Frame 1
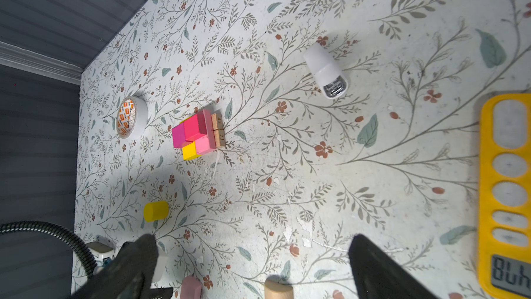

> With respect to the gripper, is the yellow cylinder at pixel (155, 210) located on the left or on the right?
Left
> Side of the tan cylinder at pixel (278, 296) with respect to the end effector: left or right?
Right
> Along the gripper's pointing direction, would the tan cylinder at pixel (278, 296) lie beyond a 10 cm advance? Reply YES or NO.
NO
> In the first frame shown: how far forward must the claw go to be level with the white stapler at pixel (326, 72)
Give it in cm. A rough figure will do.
13 cm
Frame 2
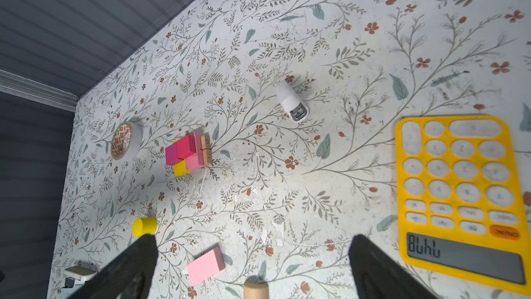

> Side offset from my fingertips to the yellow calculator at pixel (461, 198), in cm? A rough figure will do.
Right: 19 cm
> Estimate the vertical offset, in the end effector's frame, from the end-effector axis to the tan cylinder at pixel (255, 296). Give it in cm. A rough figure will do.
Down: 20 cm
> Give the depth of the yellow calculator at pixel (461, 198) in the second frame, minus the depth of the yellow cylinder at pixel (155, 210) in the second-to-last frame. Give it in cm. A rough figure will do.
-16 cm
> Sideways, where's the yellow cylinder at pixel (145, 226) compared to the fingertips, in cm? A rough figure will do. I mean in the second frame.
Left: 20 cm
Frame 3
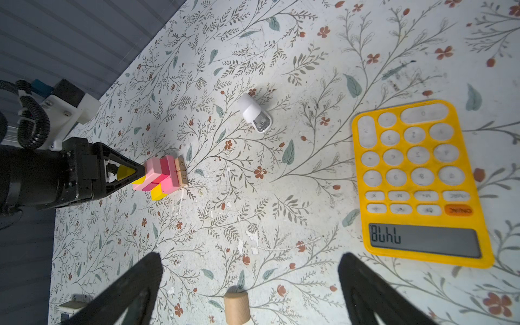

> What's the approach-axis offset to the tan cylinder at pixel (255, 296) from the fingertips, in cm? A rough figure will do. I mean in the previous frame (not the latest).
7 cm
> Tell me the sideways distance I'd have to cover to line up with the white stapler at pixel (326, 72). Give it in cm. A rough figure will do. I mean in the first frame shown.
Right: 7 cm
